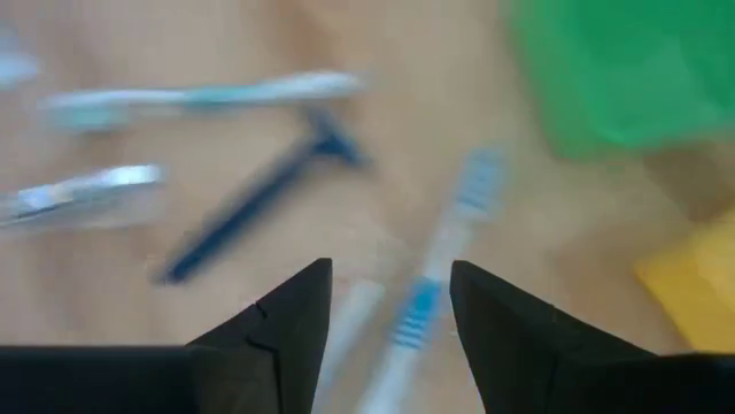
Figure out whether the toothbrush at x=85, y=110 lies left or right of the hand.
=> left
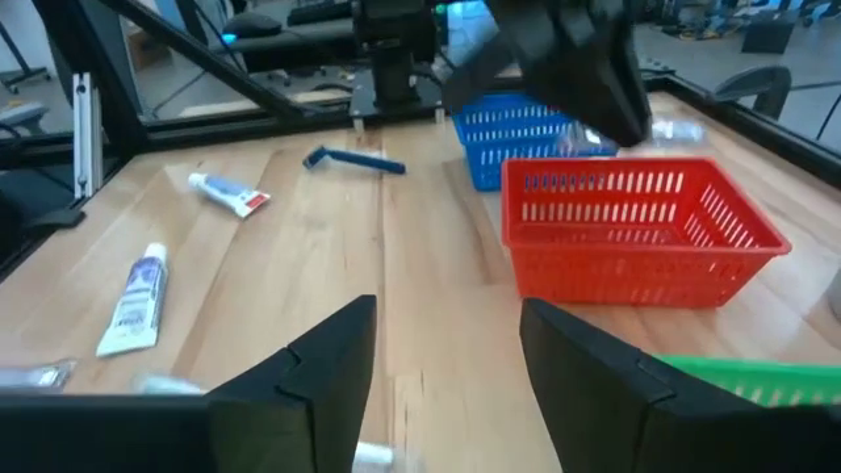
Figure out whether the green tray at x=772, y=382 lies left or right of the hand.
=> right
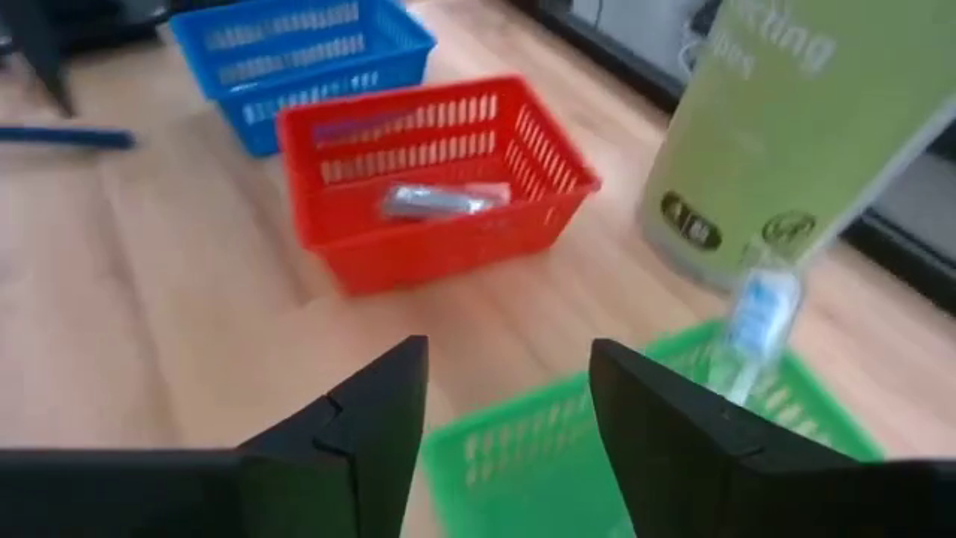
Figure out whether the red basket at x=456, y=133 lies left or right of the hand.
=> left
